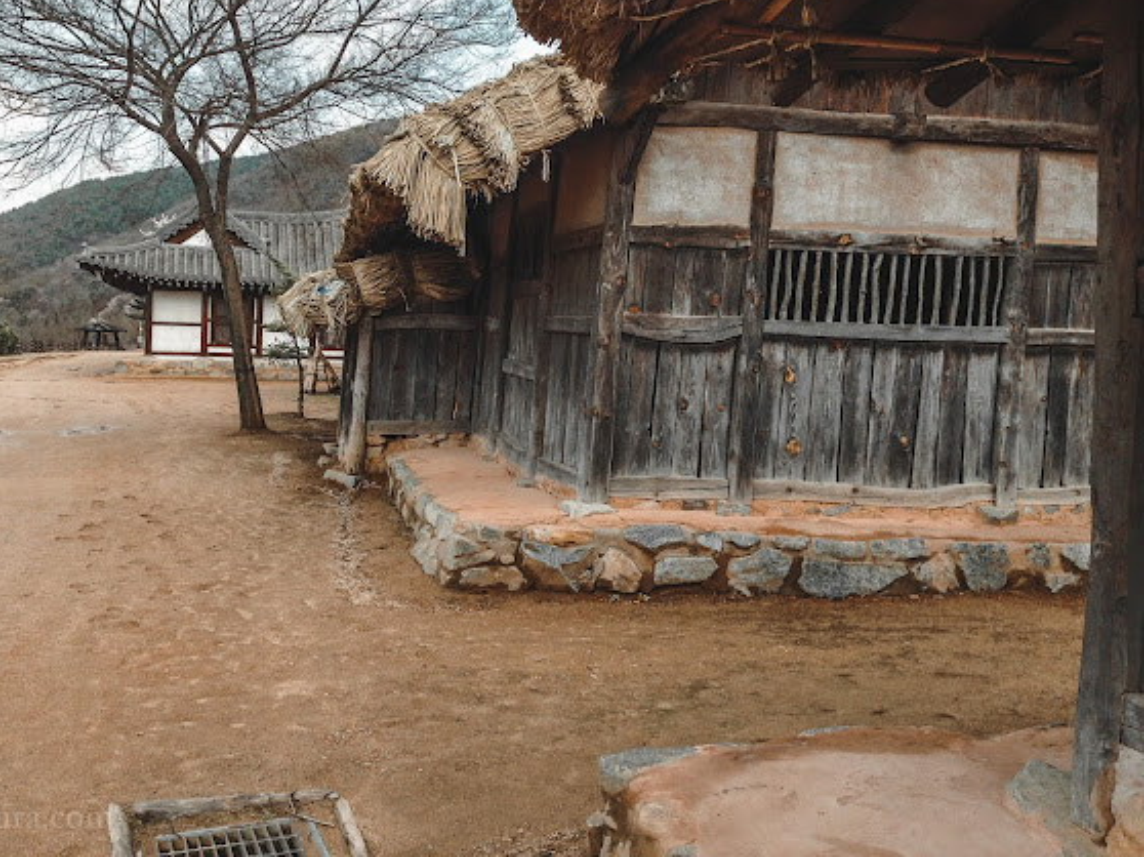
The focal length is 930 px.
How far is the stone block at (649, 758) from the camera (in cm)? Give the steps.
Opposite edges: (602, 794), (695, 747)
Real size ≈ 32.1 cm
Size in the image = √((695 − 602)² + (794 − 747)²) = 104 px
Distance = focal length × real size ÷ size in the image = 930 × 32.1 ÷ 104 = 287.0 cm
